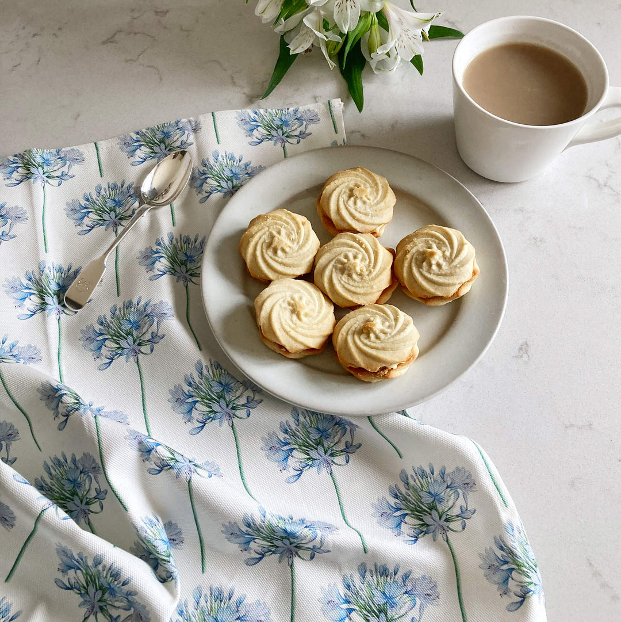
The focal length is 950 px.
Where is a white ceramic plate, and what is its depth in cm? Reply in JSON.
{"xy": [435, 325], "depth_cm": 63.4}
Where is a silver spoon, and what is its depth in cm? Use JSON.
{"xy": [149, 198], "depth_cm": 68.3}
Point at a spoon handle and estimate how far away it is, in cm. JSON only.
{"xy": [97, 268], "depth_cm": 66.0}
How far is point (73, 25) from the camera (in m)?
0.776
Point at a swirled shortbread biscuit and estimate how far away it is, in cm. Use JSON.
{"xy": [376, 342], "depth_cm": 59.9}
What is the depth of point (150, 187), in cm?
68.5
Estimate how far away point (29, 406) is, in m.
0.617
